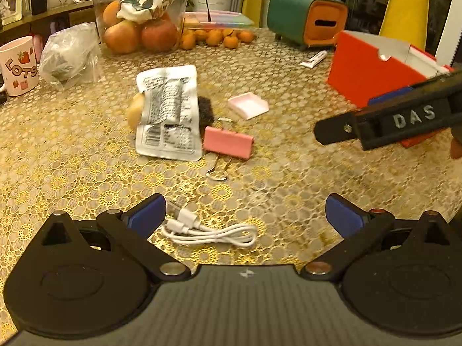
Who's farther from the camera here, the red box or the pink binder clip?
The red box

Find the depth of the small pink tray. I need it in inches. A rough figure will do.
13 inches

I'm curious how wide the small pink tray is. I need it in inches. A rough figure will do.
2 inches

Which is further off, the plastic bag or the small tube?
The small tube

